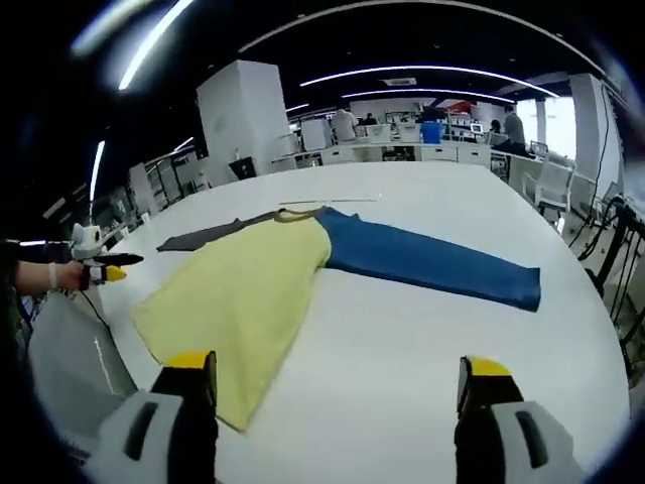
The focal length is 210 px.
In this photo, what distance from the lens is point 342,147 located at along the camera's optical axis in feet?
7.290

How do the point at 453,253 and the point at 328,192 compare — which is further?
the point at 328,192

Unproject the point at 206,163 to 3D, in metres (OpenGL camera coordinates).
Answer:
(-2.135, 1.529, -2.830)

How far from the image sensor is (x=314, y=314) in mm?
228

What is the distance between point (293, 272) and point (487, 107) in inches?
255.02

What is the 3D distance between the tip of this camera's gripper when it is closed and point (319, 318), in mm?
99

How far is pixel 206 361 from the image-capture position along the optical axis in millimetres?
78

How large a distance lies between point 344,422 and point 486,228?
384 mm

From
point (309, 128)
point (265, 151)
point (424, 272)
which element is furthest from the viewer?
point (265, 151)

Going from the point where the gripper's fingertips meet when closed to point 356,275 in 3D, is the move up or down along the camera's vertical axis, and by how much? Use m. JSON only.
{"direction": "up", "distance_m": 0.029}

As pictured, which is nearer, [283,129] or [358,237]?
[358,237]

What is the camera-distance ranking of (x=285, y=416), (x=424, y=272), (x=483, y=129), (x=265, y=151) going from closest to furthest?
(x=285, y=416), (x=424, y=272), (x=265, y=151), (x=483, y=129)

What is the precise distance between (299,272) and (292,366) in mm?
138

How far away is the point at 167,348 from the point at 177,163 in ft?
20.457

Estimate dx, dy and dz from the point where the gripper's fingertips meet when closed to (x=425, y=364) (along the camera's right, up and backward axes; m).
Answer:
(0.067, -0.038, -0.026)

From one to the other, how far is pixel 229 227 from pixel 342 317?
43.9 centimetres

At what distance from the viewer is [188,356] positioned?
78 millimetres

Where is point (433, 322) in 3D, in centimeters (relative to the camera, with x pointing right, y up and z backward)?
(10.0, -6.7, -18.9)

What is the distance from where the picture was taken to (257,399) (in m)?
0.143

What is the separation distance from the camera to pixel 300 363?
17.6 centimetres

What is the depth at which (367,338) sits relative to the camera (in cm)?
19.0

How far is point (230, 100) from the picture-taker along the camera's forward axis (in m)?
2.127

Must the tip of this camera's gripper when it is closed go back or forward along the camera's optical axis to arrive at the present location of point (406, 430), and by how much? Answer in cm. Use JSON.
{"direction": "back", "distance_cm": 1.9}

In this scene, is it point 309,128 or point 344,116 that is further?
point 344,116

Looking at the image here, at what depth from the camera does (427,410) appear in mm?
117

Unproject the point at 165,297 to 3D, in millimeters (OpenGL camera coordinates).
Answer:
(-302, -76, -287)

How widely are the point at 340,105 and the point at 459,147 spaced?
493.6 cm
